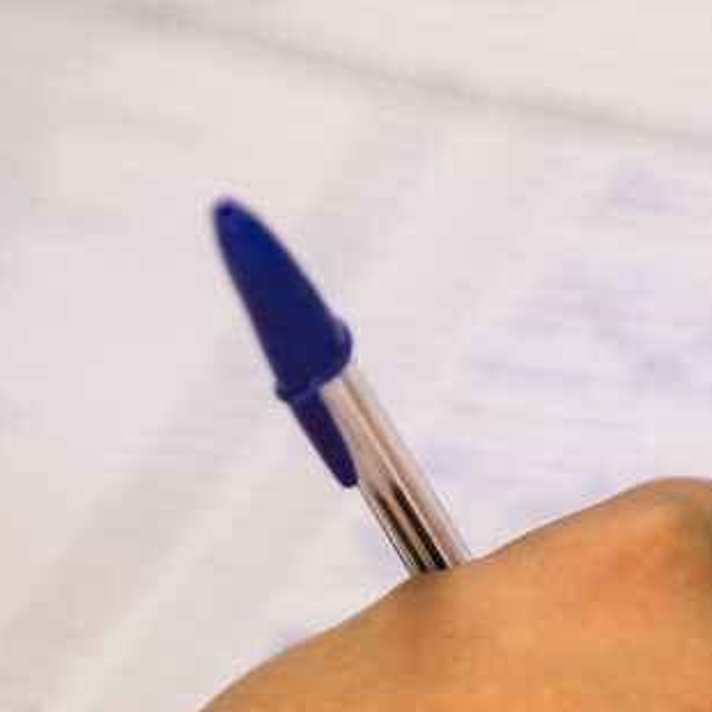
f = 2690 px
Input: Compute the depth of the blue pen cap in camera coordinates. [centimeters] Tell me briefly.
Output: Close to 34.6 cm.
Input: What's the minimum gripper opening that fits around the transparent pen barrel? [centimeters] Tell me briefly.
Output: Around 0.8 cm, I'd say.
